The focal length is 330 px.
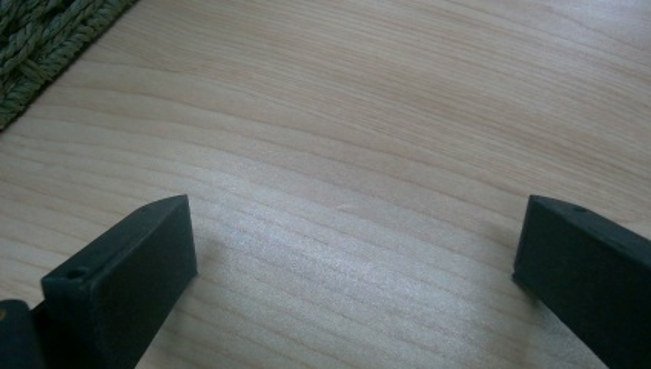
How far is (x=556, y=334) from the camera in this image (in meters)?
0.089

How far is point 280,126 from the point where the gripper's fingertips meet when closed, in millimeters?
37

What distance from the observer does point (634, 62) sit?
13.3 centimetres

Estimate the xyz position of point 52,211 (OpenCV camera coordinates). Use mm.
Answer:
(-86, 9, 105)

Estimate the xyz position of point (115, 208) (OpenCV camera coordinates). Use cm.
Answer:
(-6.7, 0.8, 10.6)

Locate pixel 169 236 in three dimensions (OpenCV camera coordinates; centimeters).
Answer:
(-3.4, 1.1, 7.2)

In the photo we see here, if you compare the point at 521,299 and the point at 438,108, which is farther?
the point at 438,108

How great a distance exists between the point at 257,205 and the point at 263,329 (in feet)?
0.120

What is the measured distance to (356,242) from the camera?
0.101 metres

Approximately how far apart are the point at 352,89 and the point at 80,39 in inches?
4.33

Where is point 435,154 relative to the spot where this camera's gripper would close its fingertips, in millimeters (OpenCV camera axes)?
(29, -17, 2)

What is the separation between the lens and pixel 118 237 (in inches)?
2.50

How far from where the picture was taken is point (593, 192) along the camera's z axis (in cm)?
10.8

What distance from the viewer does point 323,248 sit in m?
0.100

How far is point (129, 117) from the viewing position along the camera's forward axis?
0.122m

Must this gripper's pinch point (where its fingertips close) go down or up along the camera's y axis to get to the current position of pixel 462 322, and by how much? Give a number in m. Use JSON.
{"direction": "down", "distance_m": 0.031}

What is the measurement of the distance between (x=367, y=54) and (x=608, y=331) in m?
0.114

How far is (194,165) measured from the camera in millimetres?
113

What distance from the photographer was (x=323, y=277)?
0.096 meters

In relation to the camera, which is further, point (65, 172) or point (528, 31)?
point (528, 31)

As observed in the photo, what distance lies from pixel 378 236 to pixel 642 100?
0.377 ft

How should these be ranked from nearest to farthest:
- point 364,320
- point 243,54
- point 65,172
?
1. point 364,320
2. point 65,172
3. point 243,54

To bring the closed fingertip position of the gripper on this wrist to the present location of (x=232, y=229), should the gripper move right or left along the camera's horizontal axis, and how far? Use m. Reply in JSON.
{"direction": "left", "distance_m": 0.037}

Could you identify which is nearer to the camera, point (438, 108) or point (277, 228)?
point (277, 228)

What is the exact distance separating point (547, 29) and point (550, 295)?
4.80 inches

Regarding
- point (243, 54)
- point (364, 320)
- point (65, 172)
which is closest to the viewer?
point (364, 320)

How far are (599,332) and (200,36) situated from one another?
15.9cm
